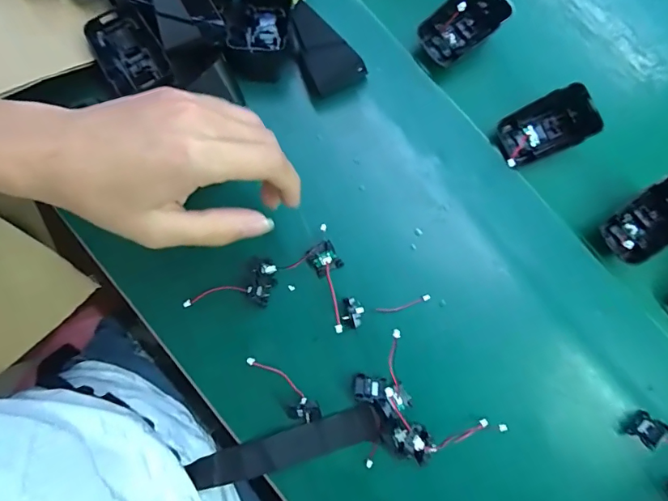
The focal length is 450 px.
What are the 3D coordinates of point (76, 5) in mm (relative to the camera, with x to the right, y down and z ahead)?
(-201, -192, 345)

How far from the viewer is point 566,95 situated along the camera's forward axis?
335 mm

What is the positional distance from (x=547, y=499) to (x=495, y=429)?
0.223ft

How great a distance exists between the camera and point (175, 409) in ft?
1.448

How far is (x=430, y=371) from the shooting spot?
1.118 feet

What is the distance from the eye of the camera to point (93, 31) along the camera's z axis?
1.105ft

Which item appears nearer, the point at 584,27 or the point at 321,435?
the point at 321,435

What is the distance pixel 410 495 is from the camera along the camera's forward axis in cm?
33.6

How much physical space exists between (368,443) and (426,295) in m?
0.117

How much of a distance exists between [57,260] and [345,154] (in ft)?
0.923

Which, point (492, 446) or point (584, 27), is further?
point (584, 27)

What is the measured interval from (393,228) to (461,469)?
18.3 cm

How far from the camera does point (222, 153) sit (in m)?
0.224

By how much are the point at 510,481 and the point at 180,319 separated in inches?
10.76

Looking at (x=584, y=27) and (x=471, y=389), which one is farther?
(x=584, y=27)

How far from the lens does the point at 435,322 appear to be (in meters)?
0.346

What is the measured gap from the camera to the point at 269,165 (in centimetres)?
23.7

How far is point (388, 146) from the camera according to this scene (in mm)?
357

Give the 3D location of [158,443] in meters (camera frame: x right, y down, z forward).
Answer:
(-0.145, 0.159, 0.387)

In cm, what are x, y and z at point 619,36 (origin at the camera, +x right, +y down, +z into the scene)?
(25.0, -18.8, 37.9)

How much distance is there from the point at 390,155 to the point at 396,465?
0.233 meters
